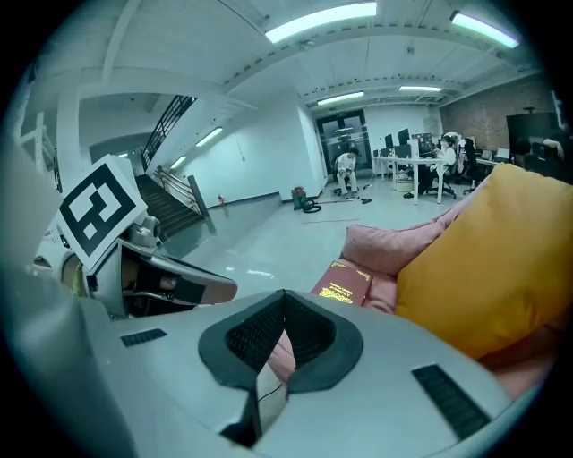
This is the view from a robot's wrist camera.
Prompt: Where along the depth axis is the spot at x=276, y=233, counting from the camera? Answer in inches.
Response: Estimated at 80.5 in.

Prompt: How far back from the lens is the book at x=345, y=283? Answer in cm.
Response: 42.9 cm.

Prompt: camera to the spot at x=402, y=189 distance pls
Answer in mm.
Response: I'd estimate 2318 mm.

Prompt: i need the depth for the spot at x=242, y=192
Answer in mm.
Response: The spot at x=242, y=192 sits about 3969 mm away.

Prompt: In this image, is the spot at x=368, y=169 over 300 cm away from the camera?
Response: Yes.

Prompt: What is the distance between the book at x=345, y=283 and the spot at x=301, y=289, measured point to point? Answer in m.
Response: Just about 0.680 m.

